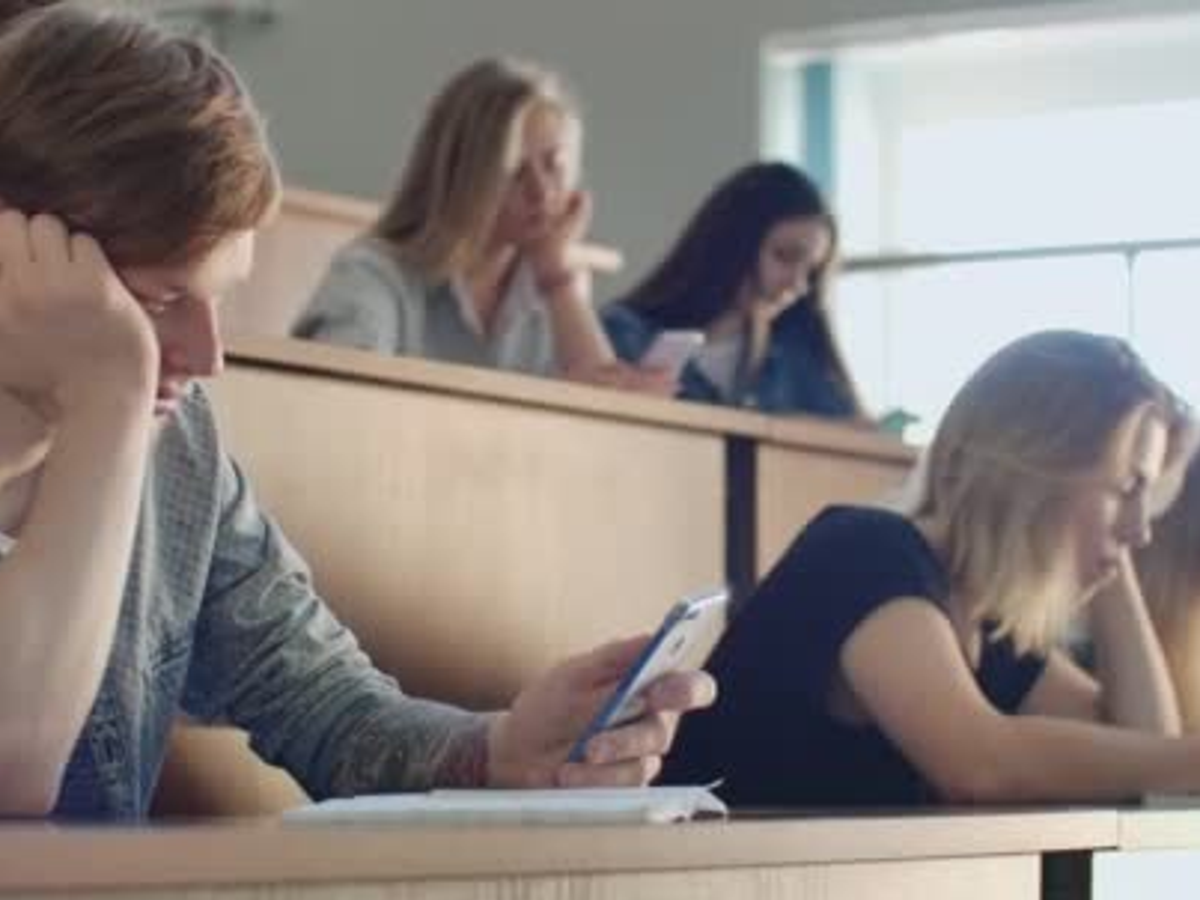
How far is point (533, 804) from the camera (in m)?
2.264
